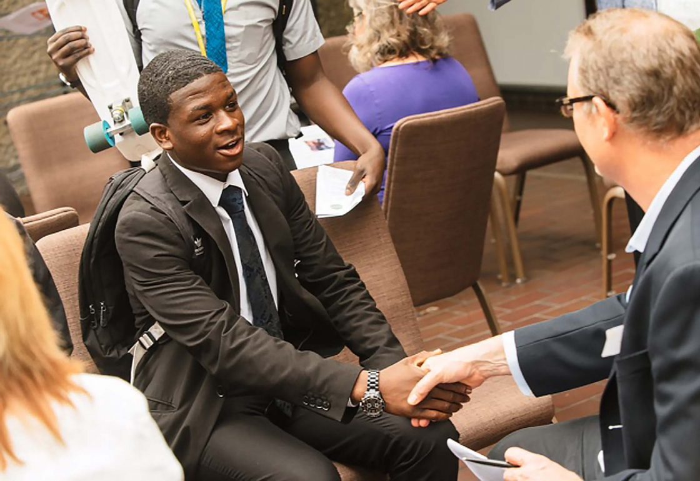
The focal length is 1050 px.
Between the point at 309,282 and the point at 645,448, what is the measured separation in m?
1.14

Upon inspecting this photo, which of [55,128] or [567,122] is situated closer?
[55,128]

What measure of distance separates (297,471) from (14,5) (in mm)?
6549

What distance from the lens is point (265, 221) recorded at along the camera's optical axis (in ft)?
8.36

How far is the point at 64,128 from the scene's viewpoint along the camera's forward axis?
4.78 meters

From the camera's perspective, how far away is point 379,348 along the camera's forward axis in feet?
8.52

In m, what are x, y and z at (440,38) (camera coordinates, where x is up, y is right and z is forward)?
(0.77, 0.35, 4.02)

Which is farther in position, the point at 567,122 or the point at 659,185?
the point at 567,122

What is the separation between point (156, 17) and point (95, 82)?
0.93 ft

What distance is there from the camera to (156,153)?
2.70 m

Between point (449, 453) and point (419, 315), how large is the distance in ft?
7.90

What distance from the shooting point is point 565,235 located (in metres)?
5.70

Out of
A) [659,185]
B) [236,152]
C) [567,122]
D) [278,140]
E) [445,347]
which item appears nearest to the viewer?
[659,185]

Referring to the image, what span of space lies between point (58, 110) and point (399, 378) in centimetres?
295

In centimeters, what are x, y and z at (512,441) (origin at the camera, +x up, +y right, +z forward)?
(-44, 36, 230)

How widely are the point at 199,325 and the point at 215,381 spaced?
151mm

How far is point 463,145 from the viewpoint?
3.52 metres

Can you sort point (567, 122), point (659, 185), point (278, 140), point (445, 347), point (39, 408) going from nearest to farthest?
point (39, 408) < point (659, 185) < point (278, 140) < point (445, 347) < point (567, 122)

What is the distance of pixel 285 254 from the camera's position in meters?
2.58

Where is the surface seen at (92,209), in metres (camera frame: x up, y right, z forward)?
(0.14, -1.17, 4.79)

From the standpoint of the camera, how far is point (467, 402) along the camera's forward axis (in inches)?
102

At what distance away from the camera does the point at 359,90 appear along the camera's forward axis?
12.9 ft
